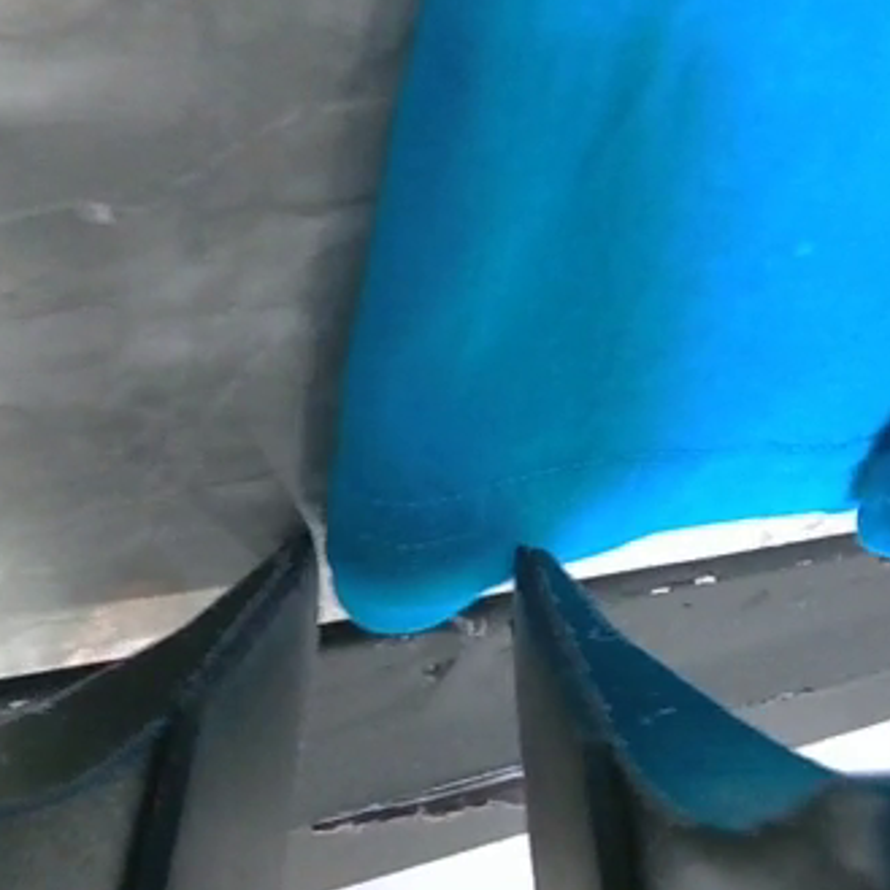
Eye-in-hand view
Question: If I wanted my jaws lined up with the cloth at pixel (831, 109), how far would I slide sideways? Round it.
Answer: Right by 0.05 m

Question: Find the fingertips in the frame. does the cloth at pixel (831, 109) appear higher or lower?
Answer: Higher

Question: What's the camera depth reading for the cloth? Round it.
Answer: 0.11 m

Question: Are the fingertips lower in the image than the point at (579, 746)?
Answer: No

